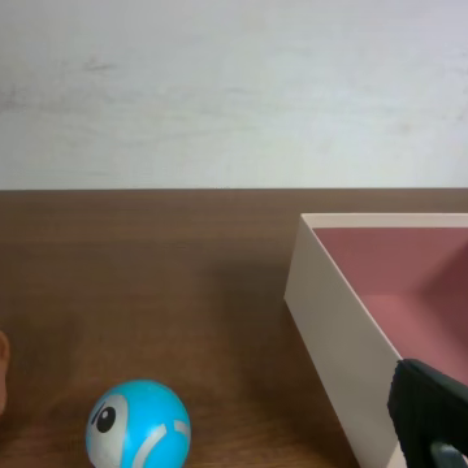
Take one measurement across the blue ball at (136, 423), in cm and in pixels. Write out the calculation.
True size ≈ 5.5 cm
Edge pixels: (87, 423), (189, 423)
Apparent size = 189 - 87 = 102 px
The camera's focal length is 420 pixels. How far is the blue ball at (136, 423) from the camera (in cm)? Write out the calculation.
Depth = focal length * true size / apparent size = 420 * 5.5 / 102 = 22.6 cm
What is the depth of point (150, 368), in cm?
32.5
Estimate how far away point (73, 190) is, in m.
0.60
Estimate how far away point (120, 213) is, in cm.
54.7
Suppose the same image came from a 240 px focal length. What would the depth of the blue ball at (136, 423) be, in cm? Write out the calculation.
Depth = focal length * true size / apparent size = 240 * 5.5 / 102 = 12.9 cm
